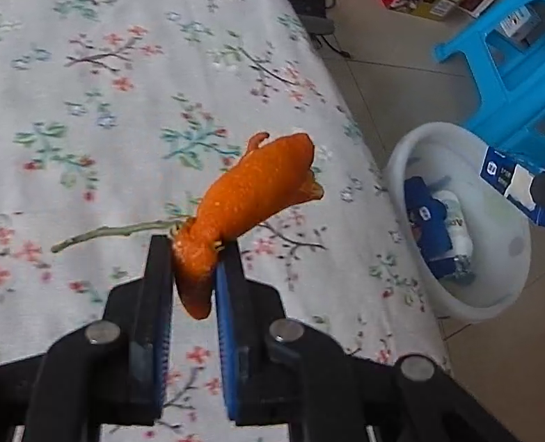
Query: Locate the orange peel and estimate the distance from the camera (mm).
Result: (250,193), 115 millimetres
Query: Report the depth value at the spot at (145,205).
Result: about 214 millimetres
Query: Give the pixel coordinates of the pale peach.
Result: I don't see a pale peach.
